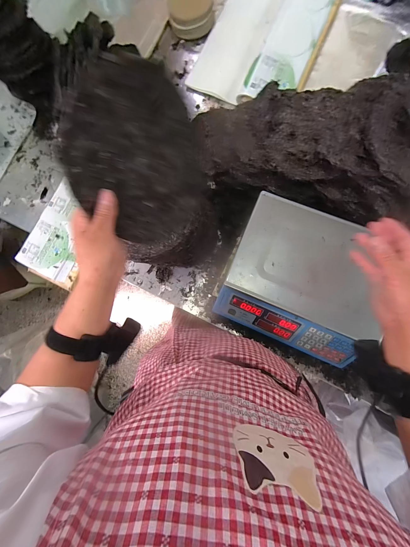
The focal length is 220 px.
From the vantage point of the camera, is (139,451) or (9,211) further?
(9,211)

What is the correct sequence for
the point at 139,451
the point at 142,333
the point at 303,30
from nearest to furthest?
the point at 139,451
the point at 303,30
the point at 142,333

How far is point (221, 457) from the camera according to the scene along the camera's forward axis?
0.546 feet

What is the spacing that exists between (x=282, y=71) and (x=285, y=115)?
34.8 centimetres

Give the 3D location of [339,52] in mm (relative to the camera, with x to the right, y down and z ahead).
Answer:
(423, -693, 697)

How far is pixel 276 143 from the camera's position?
47.5 centimetres

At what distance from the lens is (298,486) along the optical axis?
161 mm

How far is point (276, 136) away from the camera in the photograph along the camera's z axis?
0.47 m

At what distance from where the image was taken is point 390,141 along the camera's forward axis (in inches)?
14.95

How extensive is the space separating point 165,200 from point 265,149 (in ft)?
0.98

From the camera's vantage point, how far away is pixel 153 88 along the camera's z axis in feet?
0.79

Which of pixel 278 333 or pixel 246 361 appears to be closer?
pixel 246 361

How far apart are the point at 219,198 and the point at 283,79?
0.41 m

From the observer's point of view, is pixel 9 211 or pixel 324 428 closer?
pixel 324 428

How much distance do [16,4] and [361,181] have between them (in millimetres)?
1088

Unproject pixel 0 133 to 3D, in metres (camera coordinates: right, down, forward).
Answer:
(-0.714, -0.489, 0.774)

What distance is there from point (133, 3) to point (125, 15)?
0.05m

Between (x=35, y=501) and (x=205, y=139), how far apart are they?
0.73 m

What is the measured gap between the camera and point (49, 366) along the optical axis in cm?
26.3

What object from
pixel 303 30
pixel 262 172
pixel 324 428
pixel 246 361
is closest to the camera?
pixel 324 428

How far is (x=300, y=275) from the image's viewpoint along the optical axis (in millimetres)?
475

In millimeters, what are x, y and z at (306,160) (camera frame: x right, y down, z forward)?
(205, -227, 447)

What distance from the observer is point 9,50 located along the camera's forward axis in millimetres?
647
